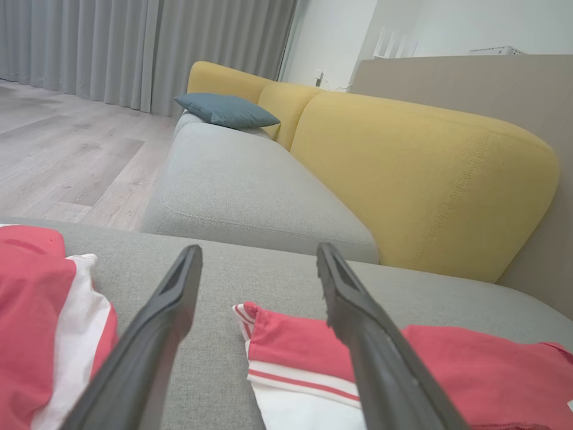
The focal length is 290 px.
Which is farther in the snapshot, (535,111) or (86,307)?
(535,111)

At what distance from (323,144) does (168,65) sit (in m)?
2.816

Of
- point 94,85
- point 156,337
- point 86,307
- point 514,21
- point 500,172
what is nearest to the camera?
point 156,337

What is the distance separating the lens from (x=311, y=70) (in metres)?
2.513

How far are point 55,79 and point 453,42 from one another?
368.0 cm

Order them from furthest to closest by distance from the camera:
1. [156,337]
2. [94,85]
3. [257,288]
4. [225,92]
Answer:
1. [94,85]
2. [225,92]
3. [257,288]
4. [156,337]

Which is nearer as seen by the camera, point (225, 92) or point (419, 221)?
point (419, 221)

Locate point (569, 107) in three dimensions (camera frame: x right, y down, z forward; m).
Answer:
(0.694, -0.264, 0.759)

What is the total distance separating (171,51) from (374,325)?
12.596 feet

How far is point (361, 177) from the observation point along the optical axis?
3.136ft

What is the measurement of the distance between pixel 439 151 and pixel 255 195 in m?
0.434

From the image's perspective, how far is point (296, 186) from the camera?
2.810 ft

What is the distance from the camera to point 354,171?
1006mm

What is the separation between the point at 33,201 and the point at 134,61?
2.743 meters

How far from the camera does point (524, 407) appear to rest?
256 millimetres

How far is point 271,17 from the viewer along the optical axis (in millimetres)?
3313

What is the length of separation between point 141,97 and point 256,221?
335.1 cm

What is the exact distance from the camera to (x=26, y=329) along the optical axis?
0.557ft

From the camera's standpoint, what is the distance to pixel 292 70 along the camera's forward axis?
3.015 m

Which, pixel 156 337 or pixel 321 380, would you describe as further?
pixel 321 380

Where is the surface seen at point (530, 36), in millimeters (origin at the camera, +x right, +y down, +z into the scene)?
(912, -668, 1154)

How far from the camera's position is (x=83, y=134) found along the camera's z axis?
1918 millimetres

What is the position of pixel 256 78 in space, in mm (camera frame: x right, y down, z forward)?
(-280, -1275, 2759)
